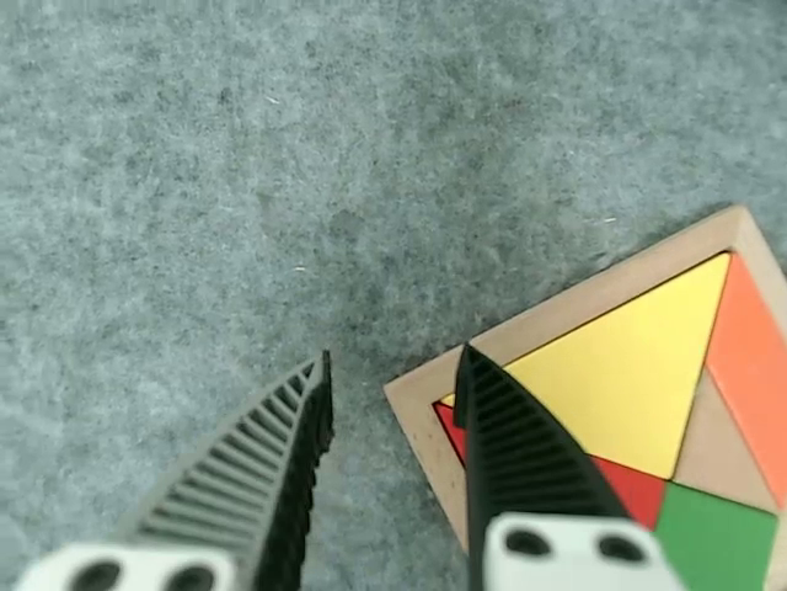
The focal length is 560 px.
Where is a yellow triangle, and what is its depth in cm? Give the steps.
Pixel: (619, 378)
Edges: (616, 309), (682, 436)
Span in the image = √((682 - 616)² + (436 - 309)²) = 143 px
Physical span ≈ 3.7 cm
Distance = focal length × physical span / span in the image = 560 × 3.7 / 143 = 14.5 cm
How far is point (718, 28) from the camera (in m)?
0.161
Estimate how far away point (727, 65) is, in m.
0.160
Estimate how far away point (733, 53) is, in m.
0.161
